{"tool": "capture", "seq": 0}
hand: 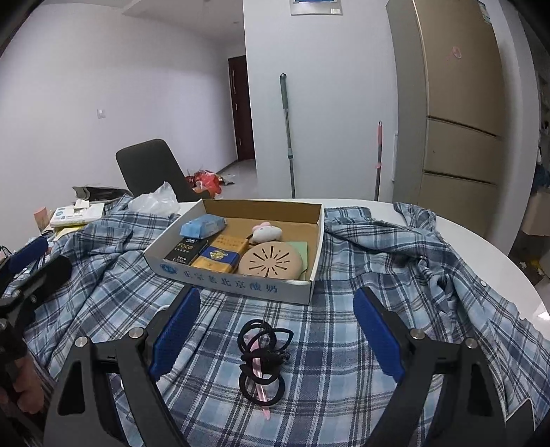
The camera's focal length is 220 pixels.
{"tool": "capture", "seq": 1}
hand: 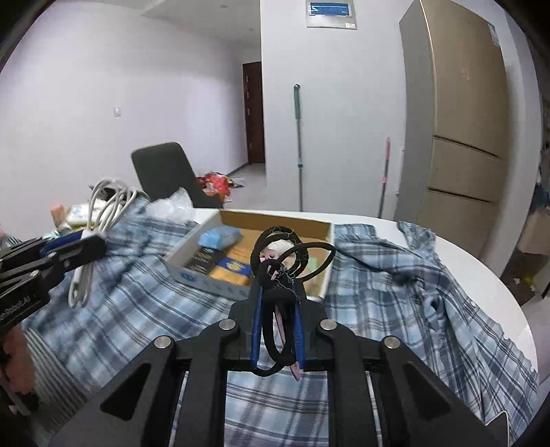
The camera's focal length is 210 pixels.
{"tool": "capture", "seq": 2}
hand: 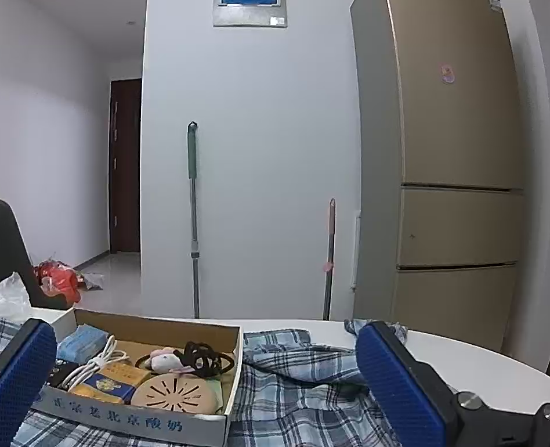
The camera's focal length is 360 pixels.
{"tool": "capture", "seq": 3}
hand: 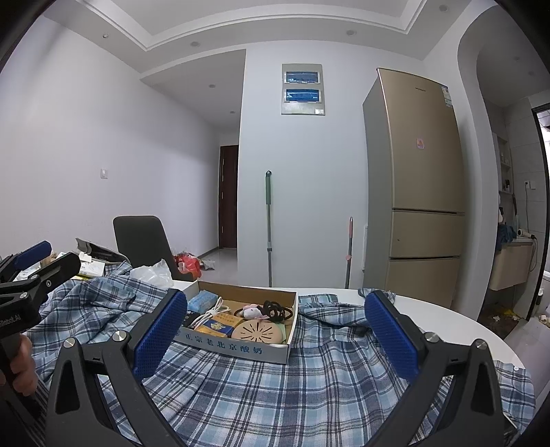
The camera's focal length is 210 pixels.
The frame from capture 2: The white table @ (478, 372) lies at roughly 396 mm from the camera.
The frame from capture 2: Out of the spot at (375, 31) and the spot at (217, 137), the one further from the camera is the spot at (217, 137).
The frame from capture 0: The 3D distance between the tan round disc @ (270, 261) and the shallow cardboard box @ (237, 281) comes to 56 mm.
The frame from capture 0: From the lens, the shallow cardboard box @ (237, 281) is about 238 mm away.
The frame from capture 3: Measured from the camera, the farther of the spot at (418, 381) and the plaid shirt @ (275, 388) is the plaid shirt @ (275, 388).
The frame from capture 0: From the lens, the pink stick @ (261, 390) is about 145 mm away.
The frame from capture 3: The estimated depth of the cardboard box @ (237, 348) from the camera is 270 mm.
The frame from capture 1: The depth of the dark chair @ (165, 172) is 947 mm.
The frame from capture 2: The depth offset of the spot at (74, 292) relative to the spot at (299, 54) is 862 mm.
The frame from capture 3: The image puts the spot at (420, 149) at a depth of 854 mm.
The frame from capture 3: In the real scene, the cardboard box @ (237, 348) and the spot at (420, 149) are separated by 1170 mm, point to point.
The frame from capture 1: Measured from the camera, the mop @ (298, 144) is 1318 mm away.
